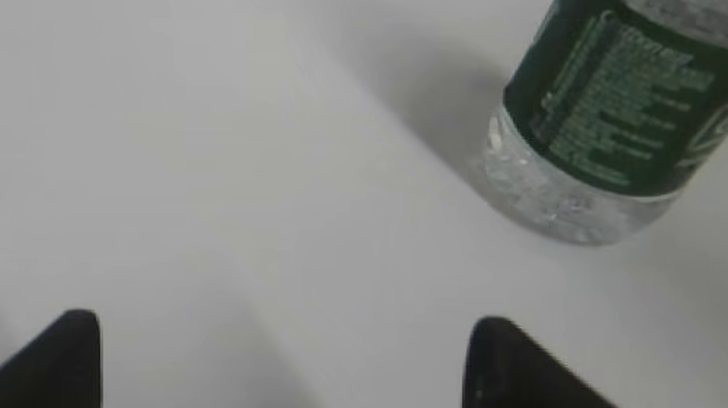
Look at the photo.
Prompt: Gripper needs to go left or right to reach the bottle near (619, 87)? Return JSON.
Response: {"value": "right"}

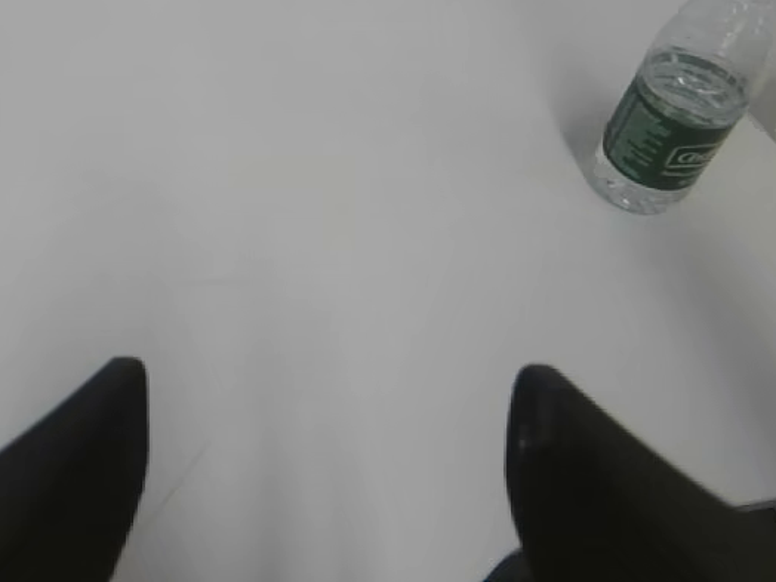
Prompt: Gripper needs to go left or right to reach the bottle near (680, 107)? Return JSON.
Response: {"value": "right"}

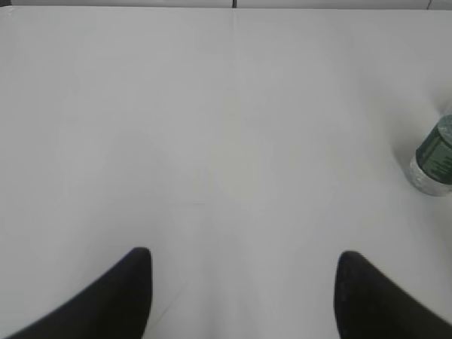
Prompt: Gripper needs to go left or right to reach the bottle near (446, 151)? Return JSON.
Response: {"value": "right"}

